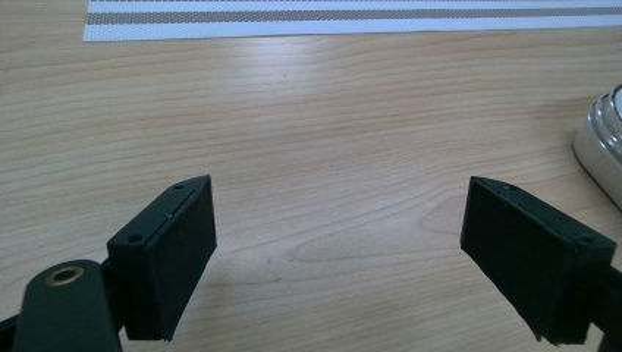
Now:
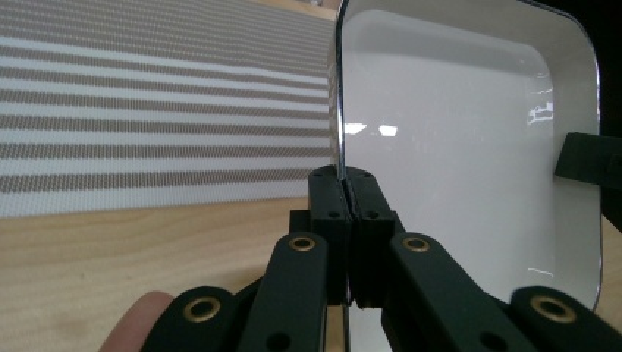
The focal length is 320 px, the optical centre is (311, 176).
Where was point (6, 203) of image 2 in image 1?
[217, 29]
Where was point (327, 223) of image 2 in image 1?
on the gripper
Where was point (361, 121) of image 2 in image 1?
out of view
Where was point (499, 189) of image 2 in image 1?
out of view
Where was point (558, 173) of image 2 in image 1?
out of view
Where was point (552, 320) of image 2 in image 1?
on the gripper
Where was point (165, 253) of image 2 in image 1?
[344, 65]
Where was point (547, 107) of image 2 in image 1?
out of view
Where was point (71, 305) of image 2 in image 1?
[286, 94]
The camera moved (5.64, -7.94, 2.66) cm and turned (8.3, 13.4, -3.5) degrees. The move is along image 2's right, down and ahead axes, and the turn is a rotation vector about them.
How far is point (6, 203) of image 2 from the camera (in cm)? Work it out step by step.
Same point in image 1: (217, 29)
Lens distortion: small
Without the rotation = (217, 29) rotated by (-8.3, -13.4, 3.5) degrees = (145, 63)
Parallax in y = 63 - 203 = -140 px
Pixels from centre = 63 - 176 = -113 px
Depth = (focal length * move down - pixels from centre * move ahead) / parallax = (320 * (-7.94) - (-113) * 2.66) / (-140) = (-2540.8 - (-300.58)) / (-140) = -2240.22 / (-140) = 16.0 cm
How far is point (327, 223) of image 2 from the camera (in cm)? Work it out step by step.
Same point in image 1: it moves with the camera, so can't triangulate
Depth ≈ 7.8 cm
